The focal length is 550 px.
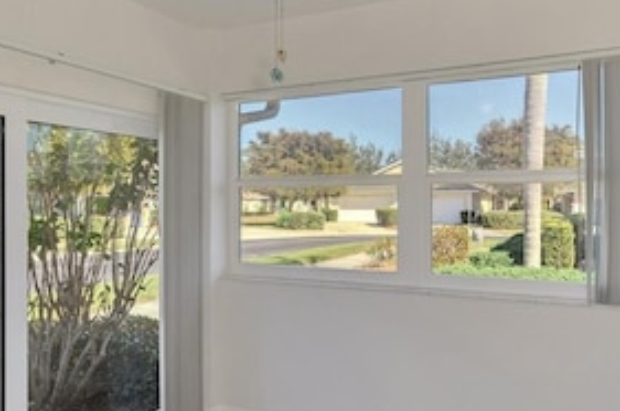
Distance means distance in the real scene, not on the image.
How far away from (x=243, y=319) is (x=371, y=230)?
1060 millimetres

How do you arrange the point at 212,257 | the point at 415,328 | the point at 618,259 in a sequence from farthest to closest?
the point at 212,257, the point at 415,328, the point at 618,259

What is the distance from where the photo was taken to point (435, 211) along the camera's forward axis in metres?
3.16

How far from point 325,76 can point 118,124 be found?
1255mm

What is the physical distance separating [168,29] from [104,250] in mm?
1387

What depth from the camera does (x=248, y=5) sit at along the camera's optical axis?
10.5 ft

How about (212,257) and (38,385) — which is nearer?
(38,385)

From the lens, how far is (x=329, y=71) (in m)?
3.31

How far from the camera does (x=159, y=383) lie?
137 inches

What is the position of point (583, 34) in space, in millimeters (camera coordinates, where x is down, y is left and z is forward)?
(-828, -1318, 2668)

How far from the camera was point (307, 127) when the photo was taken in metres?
3.53

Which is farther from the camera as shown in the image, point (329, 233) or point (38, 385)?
point (329, 233)

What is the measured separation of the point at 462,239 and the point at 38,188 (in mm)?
2253

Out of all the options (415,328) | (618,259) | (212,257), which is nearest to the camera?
(618,259)

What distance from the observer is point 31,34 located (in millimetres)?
2542

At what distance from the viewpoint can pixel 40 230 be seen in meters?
2.76

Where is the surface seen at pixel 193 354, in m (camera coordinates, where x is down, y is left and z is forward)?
(0.96, 0.76, 3.54)

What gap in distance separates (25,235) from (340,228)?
69.4 inches

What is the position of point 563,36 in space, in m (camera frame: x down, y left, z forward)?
(-0.83, -1.24, 2.71)

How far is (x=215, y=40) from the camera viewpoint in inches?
144

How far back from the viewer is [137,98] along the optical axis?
10.6ft

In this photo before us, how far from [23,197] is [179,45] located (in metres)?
1.38

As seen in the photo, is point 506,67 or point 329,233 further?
point 329,233
